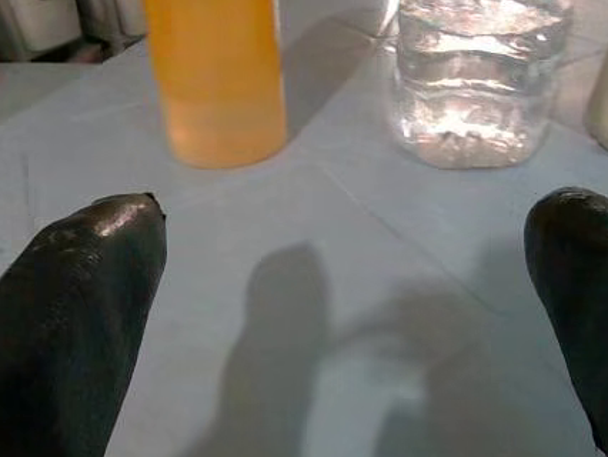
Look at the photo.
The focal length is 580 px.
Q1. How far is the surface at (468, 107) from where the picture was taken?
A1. 20.7 cm

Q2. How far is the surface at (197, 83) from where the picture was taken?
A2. 21.4 cm

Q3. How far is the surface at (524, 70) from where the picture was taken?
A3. 20.5 cm

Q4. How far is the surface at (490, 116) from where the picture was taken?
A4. 21.2 cm

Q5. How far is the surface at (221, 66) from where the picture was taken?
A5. 21.3 cm

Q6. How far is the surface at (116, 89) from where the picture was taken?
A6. 33.2 cm

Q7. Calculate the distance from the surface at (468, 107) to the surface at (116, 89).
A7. 21.2 cm

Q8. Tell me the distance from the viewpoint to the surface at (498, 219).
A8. 20.0 cm

